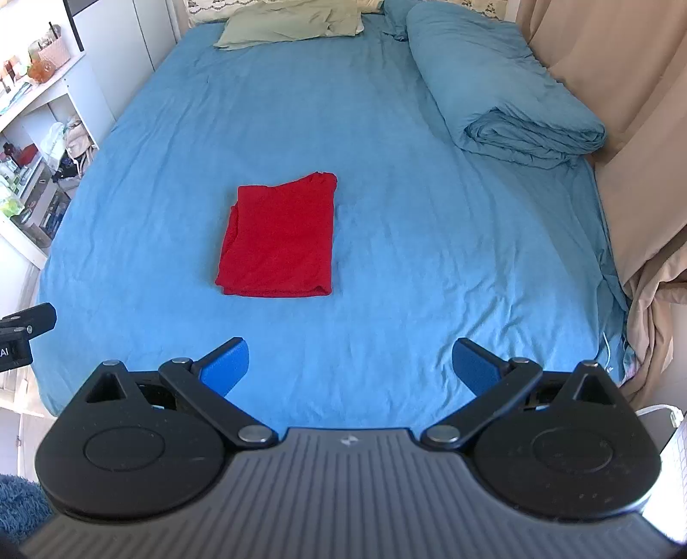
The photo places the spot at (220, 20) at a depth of 120.7 cm.
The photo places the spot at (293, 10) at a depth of 115.4 cm.
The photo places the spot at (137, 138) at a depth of 83.5 cm.
